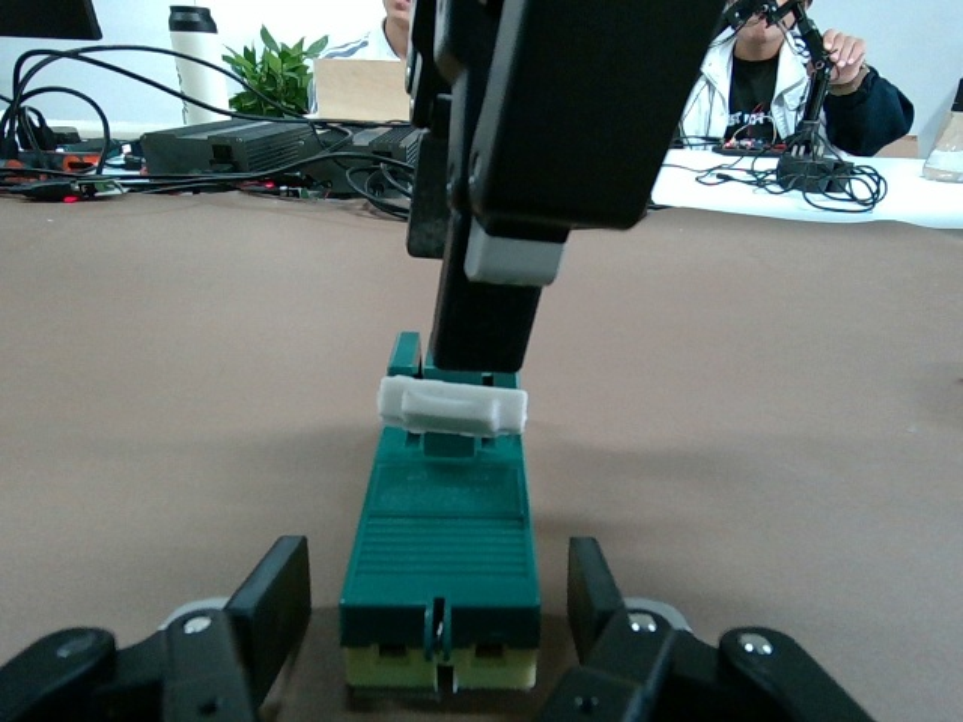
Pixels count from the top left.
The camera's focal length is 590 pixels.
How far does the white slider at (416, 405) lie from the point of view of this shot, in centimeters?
14.6 cm
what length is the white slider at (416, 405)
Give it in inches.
1.5 in
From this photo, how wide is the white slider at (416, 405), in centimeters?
1.2 cm
